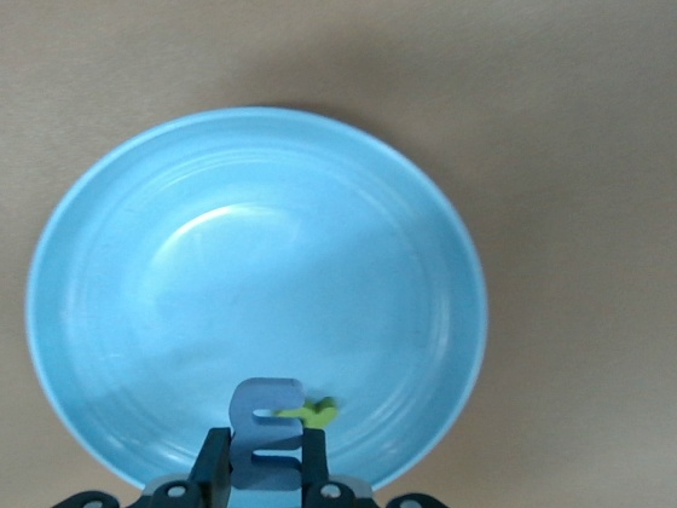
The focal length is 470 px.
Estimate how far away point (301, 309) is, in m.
0.224
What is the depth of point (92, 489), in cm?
26.8
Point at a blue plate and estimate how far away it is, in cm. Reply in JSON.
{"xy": [239, 244], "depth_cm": 21.2}
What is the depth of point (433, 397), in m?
0.228
